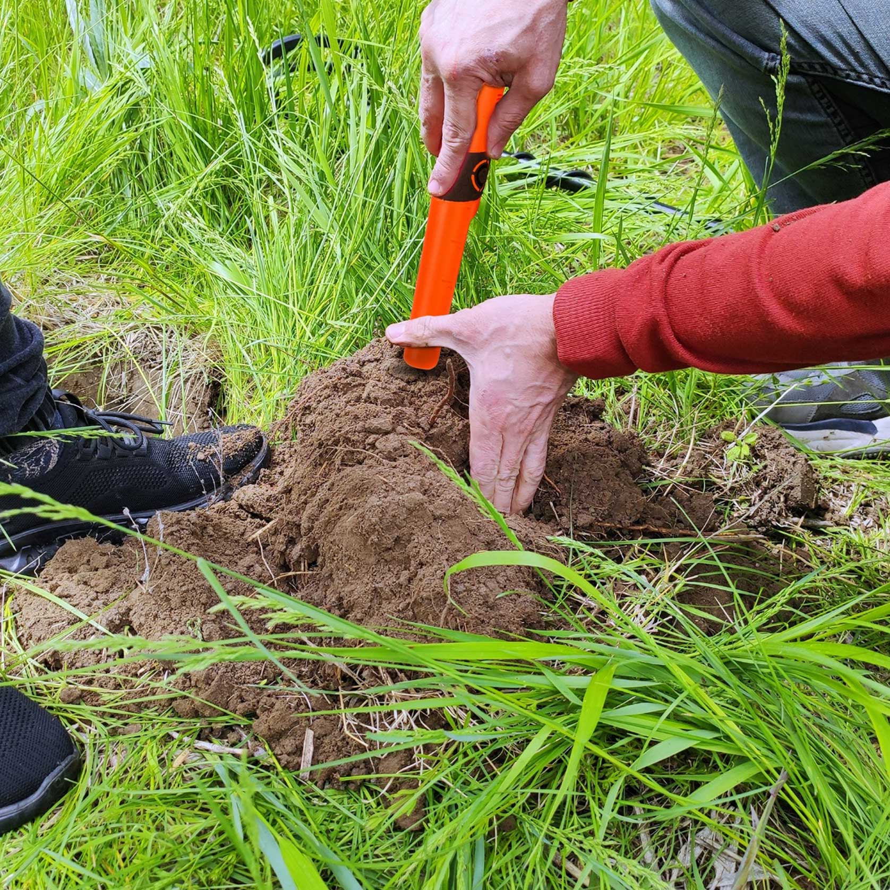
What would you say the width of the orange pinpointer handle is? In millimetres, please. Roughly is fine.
31
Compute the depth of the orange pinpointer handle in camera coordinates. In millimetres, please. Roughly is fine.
739
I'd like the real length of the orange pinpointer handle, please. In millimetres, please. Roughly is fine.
215
